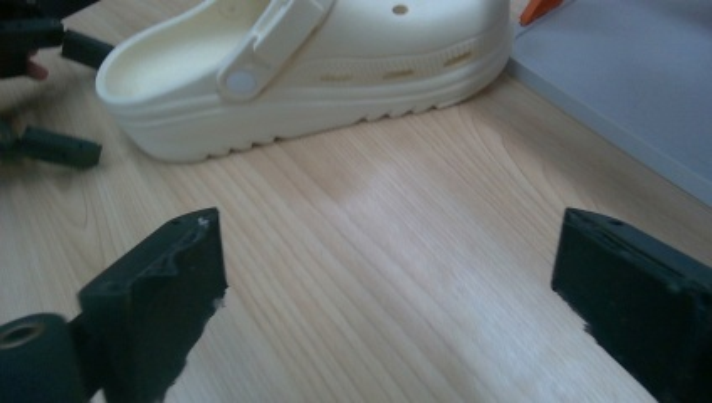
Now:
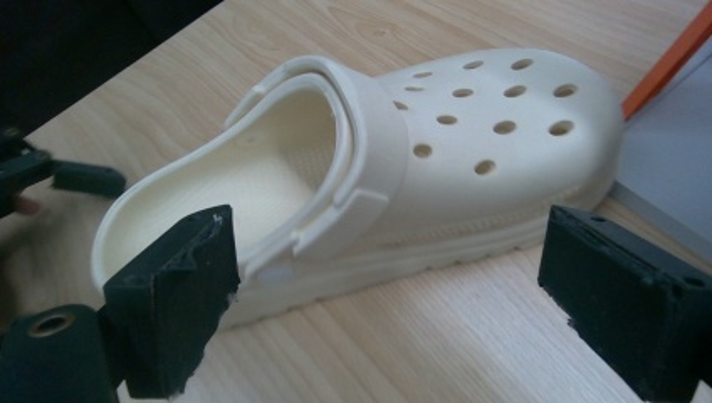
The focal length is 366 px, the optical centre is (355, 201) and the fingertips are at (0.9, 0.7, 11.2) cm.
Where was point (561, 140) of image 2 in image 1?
out of view
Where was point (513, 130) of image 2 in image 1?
out of view
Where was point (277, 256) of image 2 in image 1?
[242, 56]
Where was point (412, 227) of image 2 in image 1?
[346, 56]
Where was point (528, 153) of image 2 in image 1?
[433, 4]
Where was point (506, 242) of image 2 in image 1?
[424, 95]
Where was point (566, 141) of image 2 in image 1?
out of view
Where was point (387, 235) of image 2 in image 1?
[325, 62]
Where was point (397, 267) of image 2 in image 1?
[337, 111]
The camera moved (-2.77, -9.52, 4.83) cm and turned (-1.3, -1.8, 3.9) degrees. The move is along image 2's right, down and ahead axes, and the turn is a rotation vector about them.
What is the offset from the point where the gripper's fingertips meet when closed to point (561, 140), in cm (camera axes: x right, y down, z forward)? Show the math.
Match in image 1: out of view, so can't triangulate
Depth: about 14.6 cm
Right of the camera = (x - centre x) * depth / focal length = (561 - 355) * 14.6 / 366 = 8.2 cm
Down from the camera = (y - centre y) * depth / focal length = (140 - 201) * 14.6 / 366 = -2.4 cm
From the fingertips = (right, down, depth) - fingertips = (8.2, -2.4, 14.6) - (0.9, 0.7, 11.2) = (7.3, -3.1, 3.4) cm
If I closed now, would that point be between the fingertips? no
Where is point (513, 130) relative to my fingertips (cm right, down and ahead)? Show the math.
Match in image 1: out of view, so can't triangulate
Depth: about 15.1 cm
Right of the camera = (x - centre x) * depth / focal length = (513 - 355) * 15.1 / 366 = 6.5 cm
Down from the camera = (y - centre y) * depth / focal length = (130 - 201) * 15.1 / 366 = -2.9 cm
From the fingertips = (right, down, depth) - fingertips = (6.5, -2.9, 15.1) - (0.9, 0.7, 11.2) = (5.6, -3.6, 3.9) cm
If I closed now, would that point be between the fingertips? no
